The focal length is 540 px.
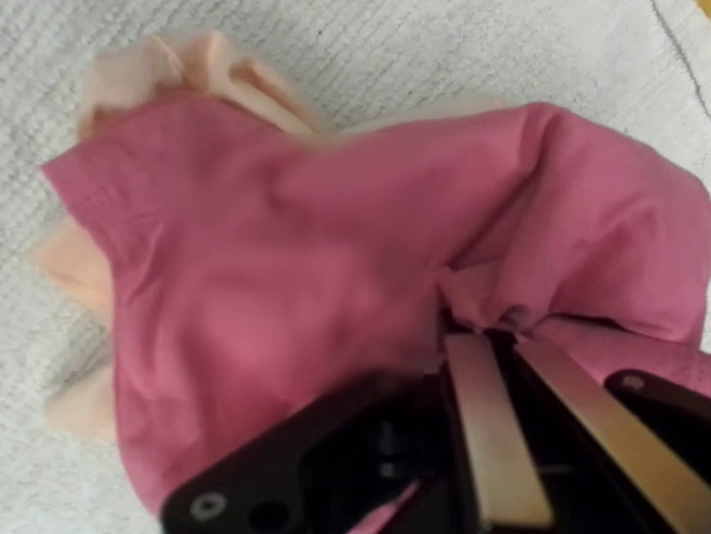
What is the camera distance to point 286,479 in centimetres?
8.8

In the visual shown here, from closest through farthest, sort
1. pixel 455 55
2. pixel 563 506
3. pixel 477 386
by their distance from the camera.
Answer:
pixel 563 506
pixel 477 386
pixel 455 55

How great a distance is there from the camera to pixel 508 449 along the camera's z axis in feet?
0.293

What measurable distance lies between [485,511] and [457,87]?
0.506ft

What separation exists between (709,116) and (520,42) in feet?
0.321

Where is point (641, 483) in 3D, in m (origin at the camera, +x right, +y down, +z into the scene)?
(0.043, 0.033, 0.081)

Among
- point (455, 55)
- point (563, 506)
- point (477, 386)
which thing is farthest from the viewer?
point (455, 55)

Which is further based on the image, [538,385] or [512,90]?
[512,90]

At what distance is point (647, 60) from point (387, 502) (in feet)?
0.633

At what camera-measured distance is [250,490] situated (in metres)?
0.085

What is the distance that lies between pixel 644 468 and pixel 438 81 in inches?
5.67

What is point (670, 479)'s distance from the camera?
0.081 m

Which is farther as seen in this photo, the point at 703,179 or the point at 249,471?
the point at 703,179

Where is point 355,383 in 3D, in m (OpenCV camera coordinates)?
(0.000, 0.025, 0.118)

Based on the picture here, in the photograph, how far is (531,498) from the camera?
75 mm

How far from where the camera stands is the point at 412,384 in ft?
0.419

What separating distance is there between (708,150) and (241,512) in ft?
0.788

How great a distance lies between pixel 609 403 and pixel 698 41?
180mm

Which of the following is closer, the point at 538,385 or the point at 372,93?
the point at 538,385

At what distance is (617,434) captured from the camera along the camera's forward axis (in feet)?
0.308

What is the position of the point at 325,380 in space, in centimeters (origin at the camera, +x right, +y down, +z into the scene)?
(-0.9, 3.4, 16.2)

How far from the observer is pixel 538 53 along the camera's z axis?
194 mm

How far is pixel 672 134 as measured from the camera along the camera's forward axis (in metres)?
0.224
